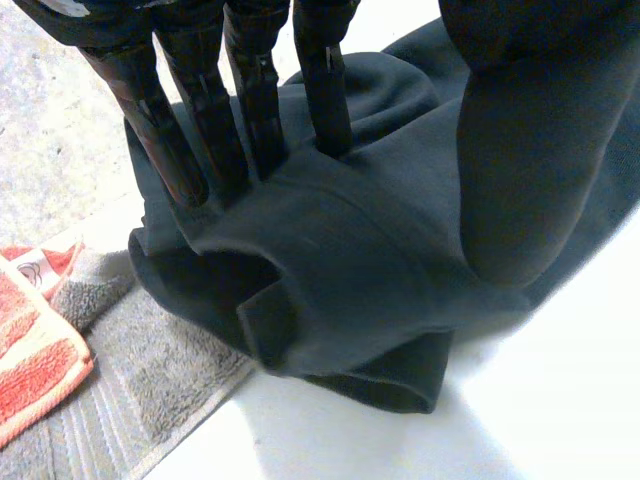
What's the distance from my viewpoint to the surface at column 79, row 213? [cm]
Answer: Estimated at 59.4 cm.
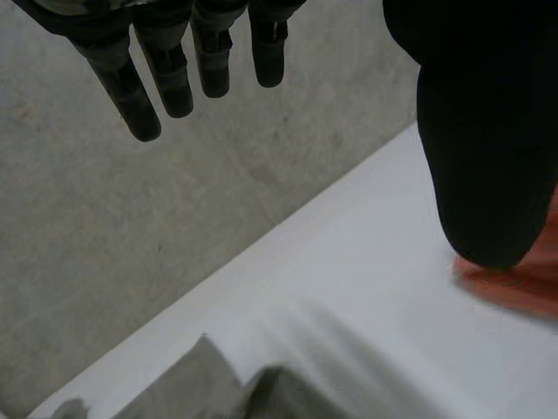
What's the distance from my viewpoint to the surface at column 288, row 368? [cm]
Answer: Estimated at 29.2 cm.
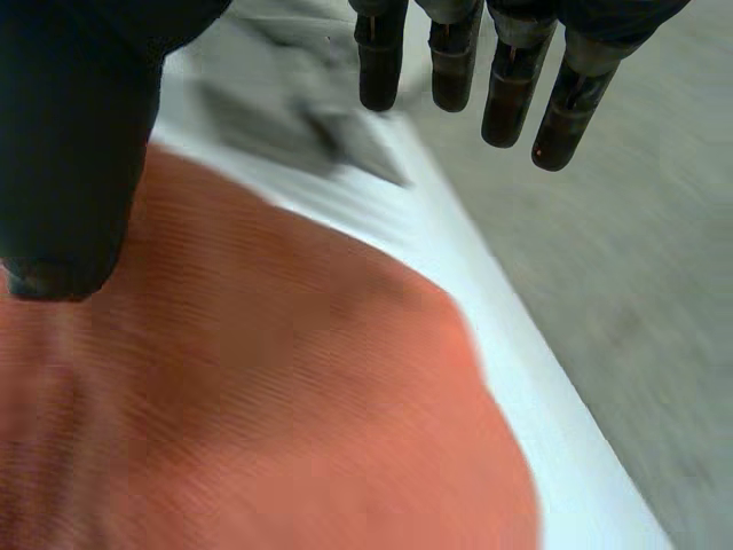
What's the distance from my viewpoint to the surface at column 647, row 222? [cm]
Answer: Estimated at 61.1 cm.
